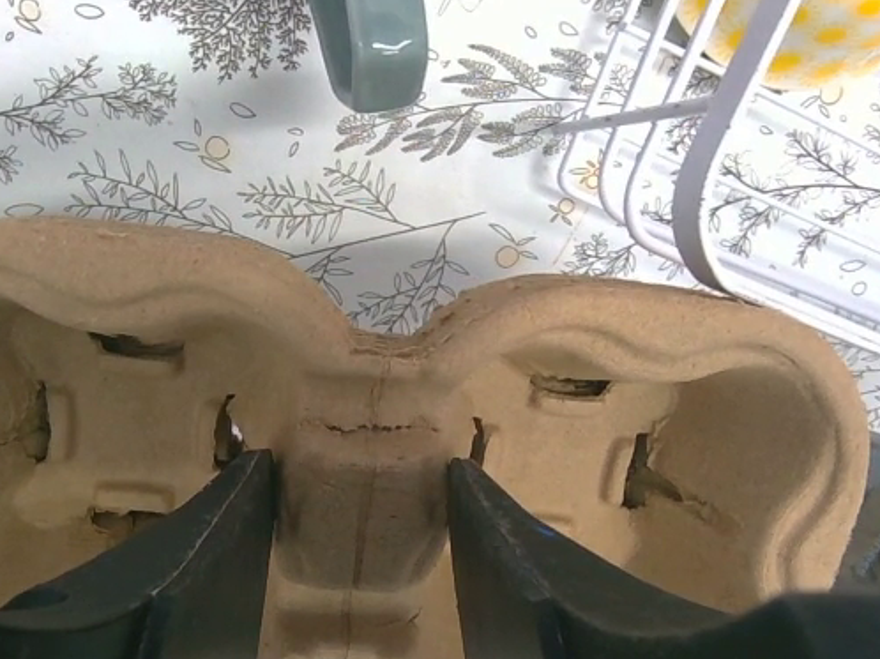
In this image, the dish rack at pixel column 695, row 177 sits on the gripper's right.
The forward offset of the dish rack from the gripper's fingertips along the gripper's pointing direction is 4 cm.
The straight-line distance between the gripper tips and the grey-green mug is 9 cm.
